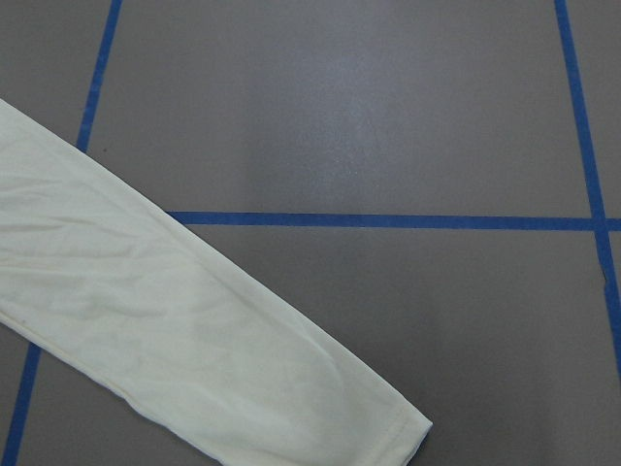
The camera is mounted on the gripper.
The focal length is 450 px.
Question: depth of the spot at pixel (123, 200)
[centimeters] Round it. Reply in plain English.
Answer: Approximately 35 centimeters.

Question: How far back is the spot at pixel (443, 149) relative to the spot at pixel (319, 414), as seen by the camera, in centimeters? Round it. Reply in plain English.
Answer: 6 centimeters.

Question: Depth of the spot at pixel (242, 57) from the viewer, in centimeters? Round it. Reply in plain English.
Answer: I'd say 39 centimeters.

